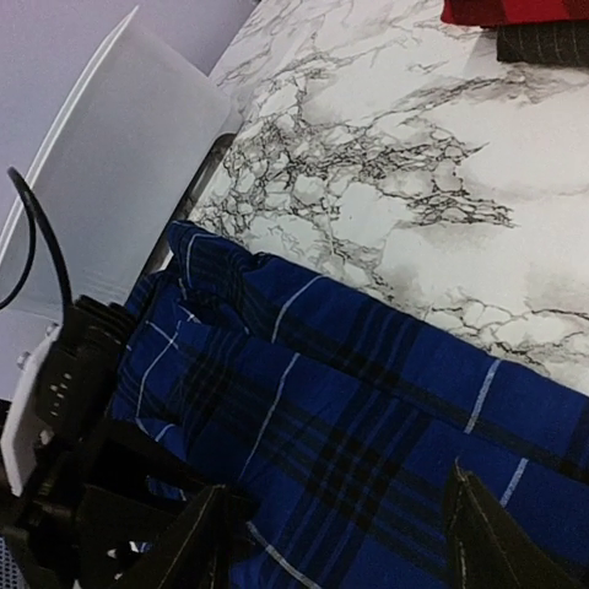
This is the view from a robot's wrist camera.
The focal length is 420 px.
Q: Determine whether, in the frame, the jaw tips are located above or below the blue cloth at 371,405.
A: below
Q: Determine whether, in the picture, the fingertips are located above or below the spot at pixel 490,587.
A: above
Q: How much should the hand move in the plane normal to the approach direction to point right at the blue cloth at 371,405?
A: right 0.021 meters, then down 0.043 meters
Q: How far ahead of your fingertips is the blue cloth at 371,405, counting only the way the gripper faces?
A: 0.085 meters
